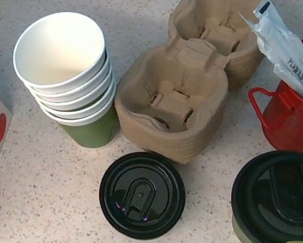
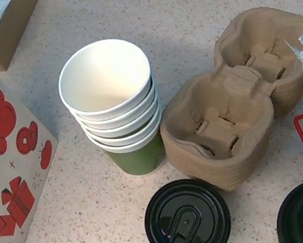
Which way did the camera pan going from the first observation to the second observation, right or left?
left
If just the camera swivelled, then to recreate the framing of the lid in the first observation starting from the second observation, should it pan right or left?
right
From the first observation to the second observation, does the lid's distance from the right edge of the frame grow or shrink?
shrink
